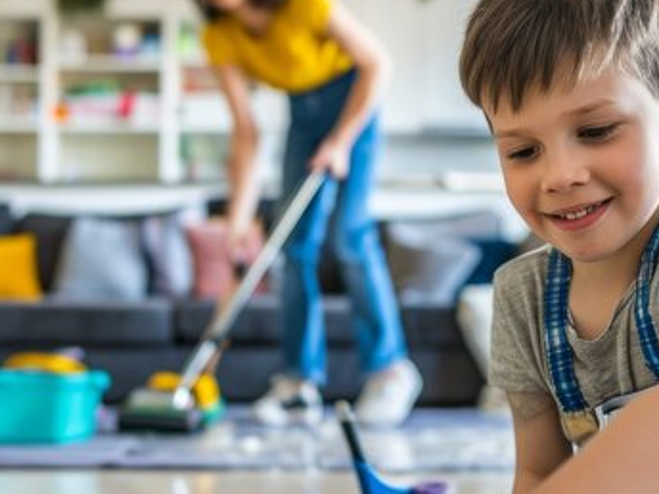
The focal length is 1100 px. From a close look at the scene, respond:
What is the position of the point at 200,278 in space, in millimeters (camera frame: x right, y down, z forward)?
(-491, 120, 4172)

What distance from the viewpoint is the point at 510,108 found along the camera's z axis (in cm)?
79

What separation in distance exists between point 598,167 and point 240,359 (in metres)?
2.83

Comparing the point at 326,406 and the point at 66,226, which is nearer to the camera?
the point at 326,406

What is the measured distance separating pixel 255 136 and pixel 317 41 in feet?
1.06

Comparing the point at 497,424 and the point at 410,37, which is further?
the point at 410,37

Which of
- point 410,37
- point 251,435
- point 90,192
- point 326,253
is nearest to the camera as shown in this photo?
point 251,435

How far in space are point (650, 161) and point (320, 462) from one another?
1.45 m

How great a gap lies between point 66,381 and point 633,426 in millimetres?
1993

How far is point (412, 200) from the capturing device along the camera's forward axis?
5095mm

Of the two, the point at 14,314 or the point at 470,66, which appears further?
the point at 14,314

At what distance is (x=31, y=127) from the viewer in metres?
6.51

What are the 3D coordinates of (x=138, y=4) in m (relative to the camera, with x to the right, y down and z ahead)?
(-1.11, -1.42, 6.42)

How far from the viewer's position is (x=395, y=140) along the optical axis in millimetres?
6506

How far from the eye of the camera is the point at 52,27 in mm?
6503

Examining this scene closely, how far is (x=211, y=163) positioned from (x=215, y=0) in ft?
13.4

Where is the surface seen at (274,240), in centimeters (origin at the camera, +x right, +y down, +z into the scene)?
(-13, -2, 270)

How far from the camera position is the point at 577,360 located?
0.90 metres

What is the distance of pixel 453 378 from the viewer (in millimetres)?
3576

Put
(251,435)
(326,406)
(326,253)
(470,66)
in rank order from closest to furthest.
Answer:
1. (470,66)
2. (251,435)
3. (326,406)
4. (326,253)

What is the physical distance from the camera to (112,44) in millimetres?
6687

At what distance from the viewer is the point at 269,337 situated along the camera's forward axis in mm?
3545

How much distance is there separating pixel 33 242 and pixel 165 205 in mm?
996
